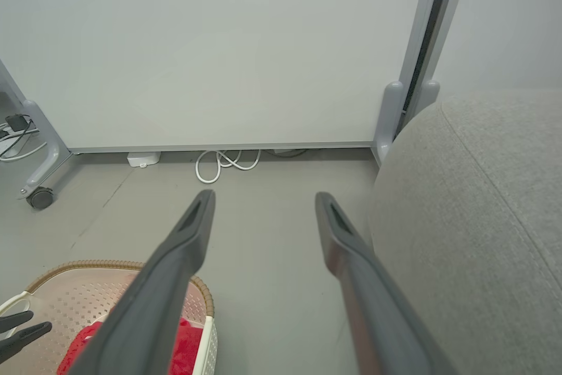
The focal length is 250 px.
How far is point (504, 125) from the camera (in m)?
0.234
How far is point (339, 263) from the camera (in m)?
0.078
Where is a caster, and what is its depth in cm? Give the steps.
Position in the image: (41, 198)
Opposite edges: (32, 206), (51, 189)
Size in pixels = √((51 − 32)² + (206 − 189)²) = 25 px
Actual size ≈ 6.7 cm
Depth = focal length × actual size / size in pixels = 250 × 6.7 / 25 = 67.0 cm
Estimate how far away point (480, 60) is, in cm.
51.6
